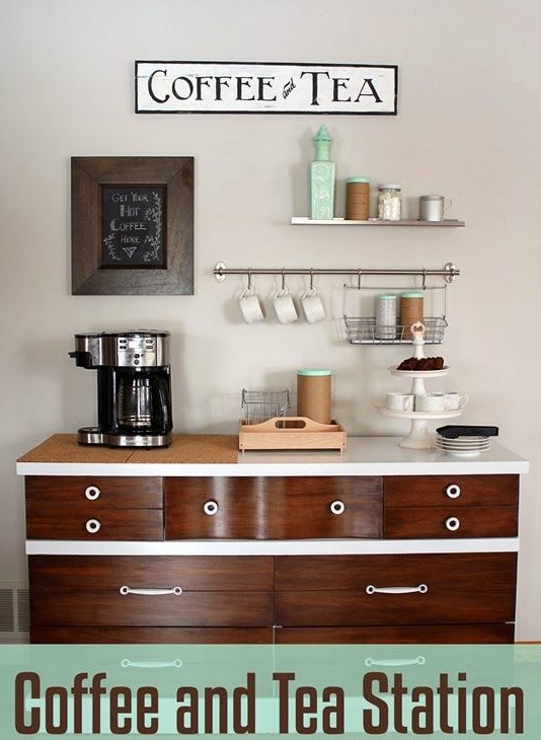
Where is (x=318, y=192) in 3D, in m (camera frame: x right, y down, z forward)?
(0.17, -0.62, 3.09)

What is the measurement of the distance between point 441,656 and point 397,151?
1730 mm

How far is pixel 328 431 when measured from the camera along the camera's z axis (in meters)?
2.94

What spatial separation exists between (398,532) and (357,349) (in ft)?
2.49

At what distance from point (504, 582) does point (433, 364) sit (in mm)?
737

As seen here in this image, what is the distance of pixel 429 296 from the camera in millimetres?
3219

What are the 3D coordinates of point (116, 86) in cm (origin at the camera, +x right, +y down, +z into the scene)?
(-55, -100, 315)

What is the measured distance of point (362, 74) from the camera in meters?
3.14

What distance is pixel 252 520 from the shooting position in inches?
108

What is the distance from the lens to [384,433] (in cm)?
327

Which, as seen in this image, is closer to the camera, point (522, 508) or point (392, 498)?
point (392, 498)

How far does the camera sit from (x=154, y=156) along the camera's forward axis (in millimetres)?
3161

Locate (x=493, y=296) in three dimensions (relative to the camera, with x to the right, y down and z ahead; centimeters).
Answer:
(81, -27, 323)

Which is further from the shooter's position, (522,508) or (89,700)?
(522,508)

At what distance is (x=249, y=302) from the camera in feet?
10.3

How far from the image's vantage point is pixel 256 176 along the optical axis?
3179mm

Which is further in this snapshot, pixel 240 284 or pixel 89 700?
pixel 240 284

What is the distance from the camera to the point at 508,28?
3.15 m

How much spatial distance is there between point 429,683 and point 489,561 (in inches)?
16.6

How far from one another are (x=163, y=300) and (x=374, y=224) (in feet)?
2.63

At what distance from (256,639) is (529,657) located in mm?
1153
